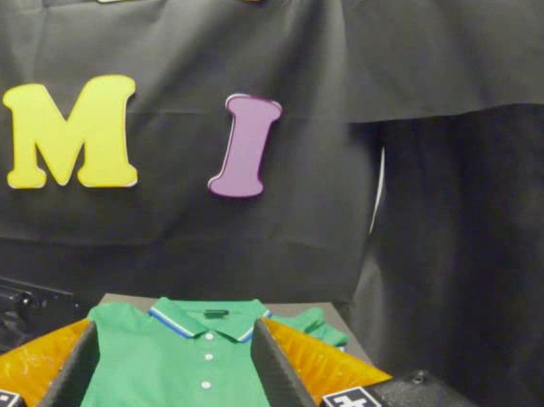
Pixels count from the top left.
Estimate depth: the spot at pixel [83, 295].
29.2 inches
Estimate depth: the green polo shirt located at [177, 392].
9.7 inches
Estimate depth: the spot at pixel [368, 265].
31.7 inches
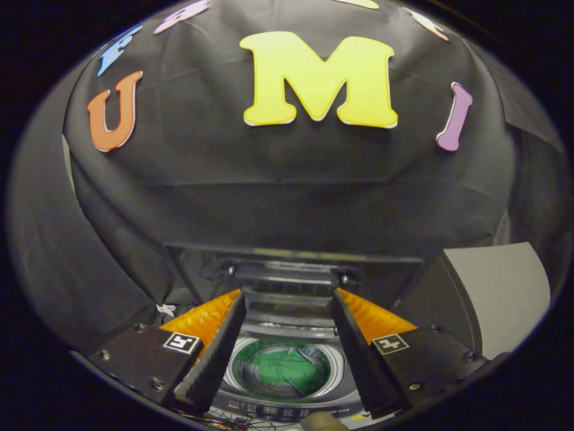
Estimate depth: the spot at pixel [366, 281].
9.1 inches
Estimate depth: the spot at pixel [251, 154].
18.4 inches
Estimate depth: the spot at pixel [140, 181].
19.9 inches
